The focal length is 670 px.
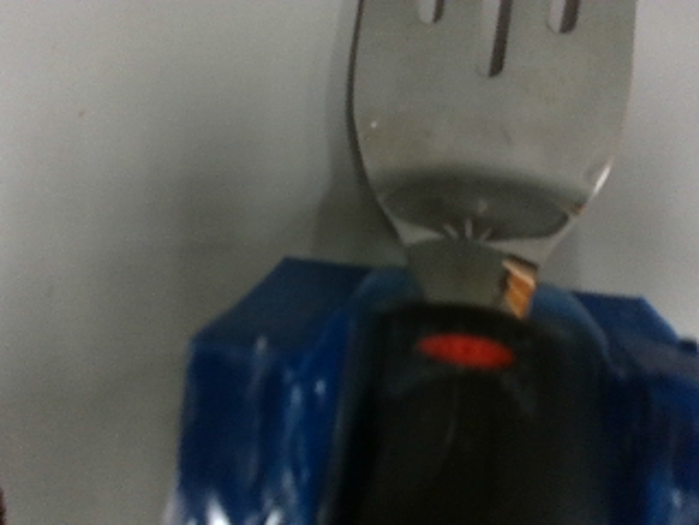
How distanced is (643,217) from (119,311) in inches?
3.30

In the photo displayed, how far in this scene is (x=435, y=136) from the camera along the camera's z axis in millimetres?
99

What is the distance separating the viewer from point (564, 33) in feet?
0.329

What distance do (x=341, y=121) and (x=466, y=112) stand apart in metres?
0.021

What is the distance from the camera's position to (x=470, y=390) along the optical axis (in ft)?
0.210

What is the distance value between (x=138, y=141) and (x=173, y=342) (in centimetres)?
3.4

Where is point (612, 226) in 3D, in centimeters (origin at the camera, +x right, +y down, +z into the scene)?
(3.9, -0.5, 10.3)

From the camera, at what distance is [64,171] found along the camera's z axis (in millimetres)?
113

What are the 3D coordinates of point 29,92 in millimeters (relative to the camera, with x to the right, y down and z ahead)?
(-57, -29, 116)

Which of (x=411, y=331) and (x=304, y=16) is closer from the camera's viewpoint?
(x=411, y=331)

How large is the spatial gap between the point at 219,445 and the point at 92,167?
73 mm

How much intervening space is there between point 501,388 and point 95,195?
78 mm

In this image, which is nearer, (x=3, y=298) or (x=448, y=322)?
(x=448, y=322)

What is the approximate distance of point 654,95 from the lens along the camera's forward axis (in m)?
0.106

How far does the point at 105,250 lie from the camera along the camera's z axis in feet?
0.362

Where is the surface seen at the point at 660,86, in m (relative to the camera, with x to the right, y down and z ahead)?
(0.047, -0.027, 0.106)

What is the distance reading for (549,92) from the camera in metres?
0.099

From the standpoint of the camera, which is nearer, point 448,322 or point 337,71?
point 448,322

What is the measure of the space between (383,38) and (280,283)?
4.5 cm

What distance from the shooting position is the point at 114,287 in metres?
0.109

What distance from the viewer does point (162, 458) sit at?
0.345 ft
